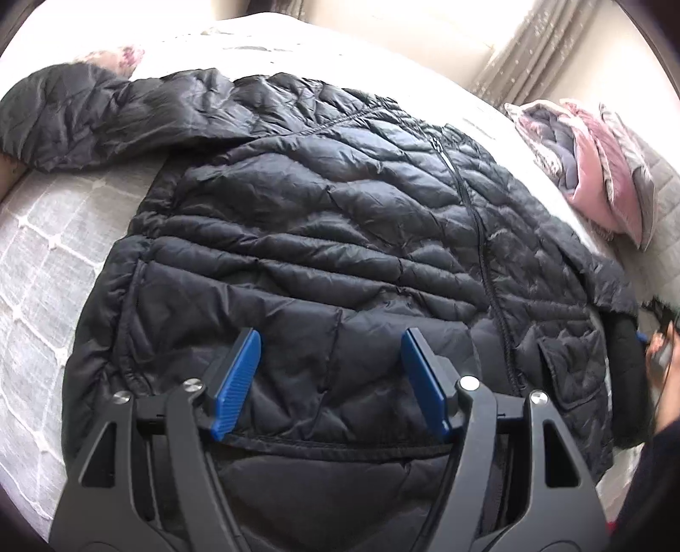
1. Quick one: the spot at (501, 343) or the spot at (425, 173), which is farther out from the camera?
spot at (425, 173)
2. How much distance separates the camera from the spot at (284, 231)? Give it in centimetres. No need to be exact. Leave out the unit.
16
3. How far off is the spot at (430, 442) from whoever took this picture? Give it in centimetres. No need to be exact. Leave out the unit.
10
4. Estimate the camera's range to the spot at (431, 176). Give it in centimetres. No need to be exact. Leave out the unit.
23
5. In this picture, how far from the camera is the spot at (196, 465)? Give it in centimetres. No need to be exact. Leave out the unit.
4
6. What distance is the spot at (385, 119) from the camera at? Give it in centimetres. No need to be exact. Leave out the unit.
31
